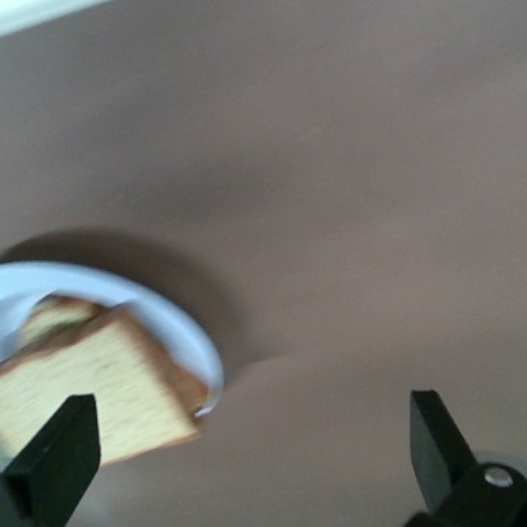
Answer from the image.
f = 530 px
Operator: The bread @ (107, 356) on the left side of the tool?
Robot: Yes.
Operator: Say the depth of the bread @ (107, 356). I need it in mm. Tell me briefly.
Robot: The bread @ (107, 356) sits about 369 mm away.
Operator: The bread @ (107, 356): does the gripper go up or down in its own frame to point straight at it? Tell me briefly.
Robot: Move down.
